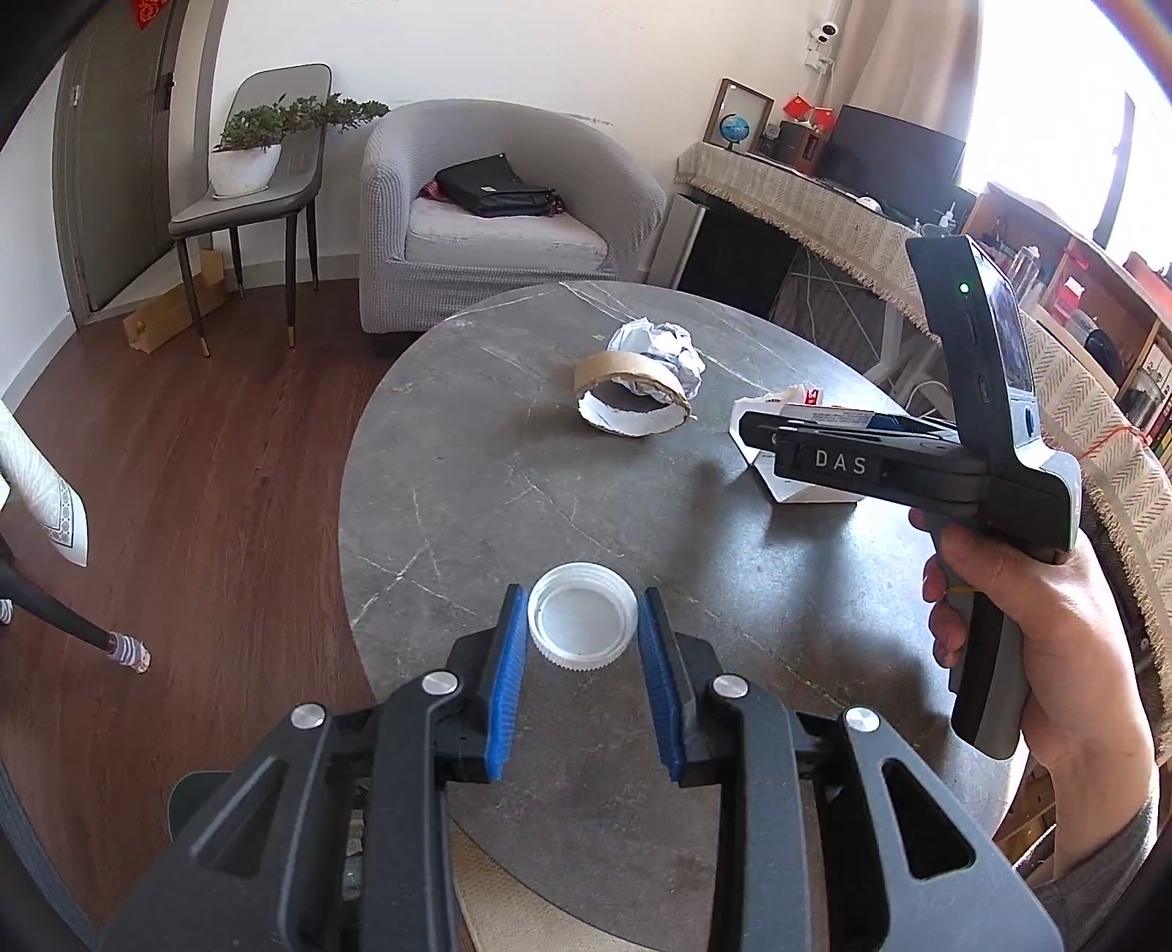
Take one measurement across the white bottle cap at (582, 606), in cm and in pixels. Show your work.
Physical size: about 3.0 cm
Endpoints: (582, 562), (582, 670)
Apparent size = 670 - 562 = 108 px
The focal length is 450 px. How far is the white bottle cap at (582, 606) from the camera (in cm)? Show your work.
Depth = focal length * physical size / apparent size = 450 * 3.0 / 108 = 12.5 cm
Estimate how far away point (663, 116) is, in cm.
118.4
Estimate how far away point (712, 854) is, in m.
0.100
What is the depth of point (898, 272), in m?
0.721
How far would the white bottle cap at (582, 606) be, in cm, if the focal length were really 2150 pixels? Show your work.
Depth = focal length * physical size / apparent size = 2150 * 3.0 / 108 = 59.7 cm
